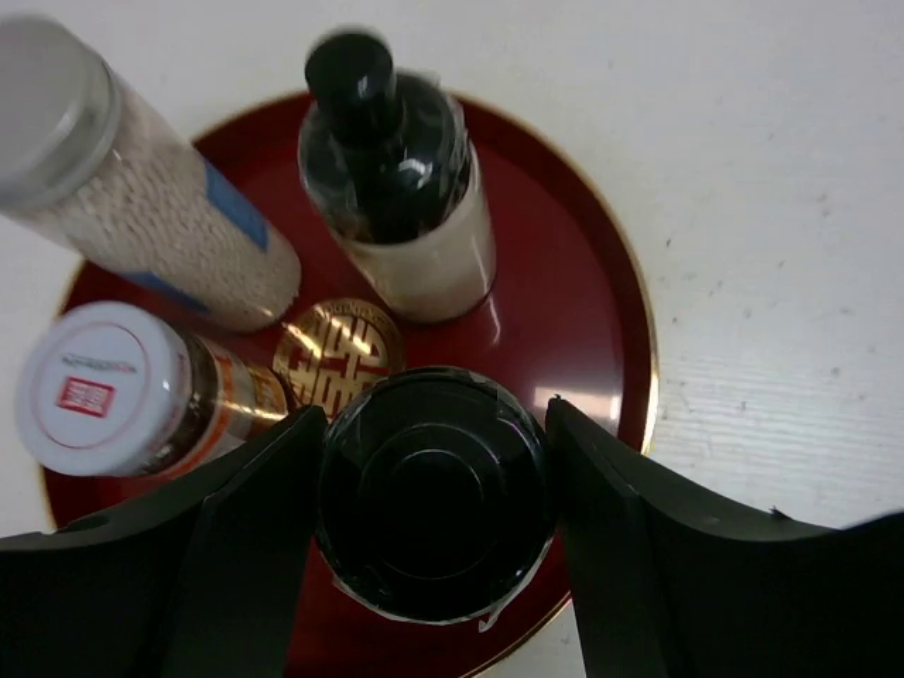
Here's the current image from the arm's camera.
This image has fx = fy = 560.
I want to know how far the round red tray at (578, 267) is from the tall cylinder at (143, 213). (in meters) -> 0.189
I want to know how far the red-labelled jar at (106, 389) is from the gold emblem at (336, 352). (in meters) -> 0.112
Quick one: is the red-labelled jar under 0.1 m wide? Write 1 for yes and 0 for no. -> 1
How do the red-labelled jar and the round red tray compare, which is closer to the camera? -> red-labelled jar
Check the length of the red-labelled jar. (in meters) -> 0.104
